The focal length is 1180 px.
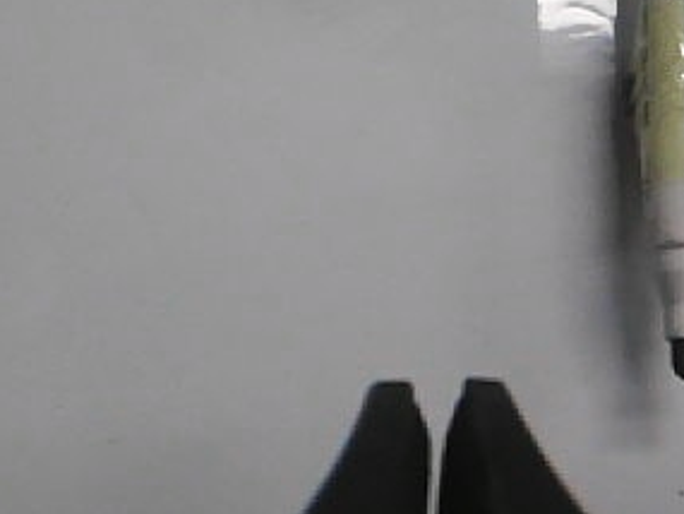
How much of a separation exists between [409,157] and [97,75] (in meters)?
0.08

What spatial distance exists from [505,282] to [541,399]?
0.03 meters

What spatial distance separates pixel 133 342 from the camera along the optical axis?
26.5cm

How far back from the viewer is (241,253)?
0.27m

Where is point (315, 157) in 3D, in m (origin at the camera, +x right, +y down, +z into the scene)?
(-0.006, -0.023, 0.272)

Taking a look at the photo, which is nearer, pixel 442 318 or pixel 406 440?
pixel 406 440

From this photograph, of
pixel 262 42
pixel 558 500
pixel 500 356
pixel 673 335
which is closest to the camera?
pixel 558 500

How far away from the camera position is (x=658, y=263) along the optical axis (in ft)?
0.79

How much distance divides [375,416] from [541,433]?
155mm

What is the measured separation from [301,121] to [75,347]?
0.229ft

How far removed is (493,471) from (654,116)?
0.17 meters

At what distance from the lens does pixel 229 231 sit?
27.0cm

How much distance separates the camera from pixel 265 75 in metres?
0.28

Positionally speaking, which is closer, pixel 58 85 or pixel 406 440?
pixel 406 440

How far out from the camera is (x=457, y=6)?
10.98 inches

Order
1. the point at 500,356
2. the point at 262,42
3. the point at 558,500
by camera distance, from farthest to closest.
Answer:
the point at 262,42 > the point at 500,356 > the point at 558,500

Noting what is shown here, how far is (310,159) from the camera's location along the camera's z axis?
27.2cm

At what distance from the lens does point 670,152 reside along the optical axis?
0.24 meters

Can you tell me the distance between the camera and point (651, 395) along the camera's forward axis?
0.832 ft

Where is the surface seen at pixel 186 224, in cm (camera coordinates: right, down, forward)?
(-3.5, -0.8, 27.1)

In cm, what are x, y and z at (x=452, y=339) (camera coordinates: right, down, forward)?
(2.4, 1.8, 26.0)

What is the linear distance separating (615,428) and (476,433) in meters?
0.16
